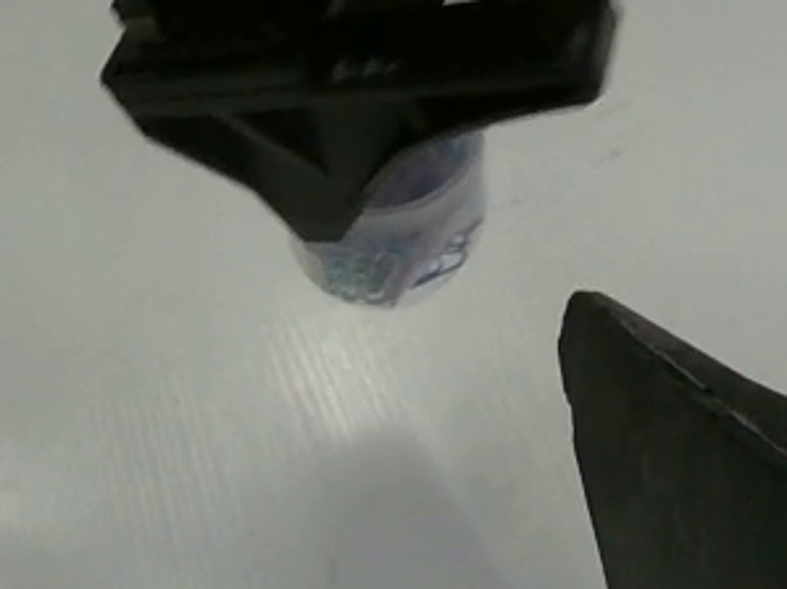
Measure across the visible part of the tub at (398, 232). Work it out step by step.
Real size ≈ 5.7 cm
Edge pixels: (327, 292), (483, 171)
Size in the image = √((483 - 327)² + (292 - 171)²) = 197 px
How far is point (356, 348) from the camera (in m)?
0.443
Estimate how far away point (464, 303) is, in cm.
45.2
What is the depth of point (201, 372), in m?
0.441
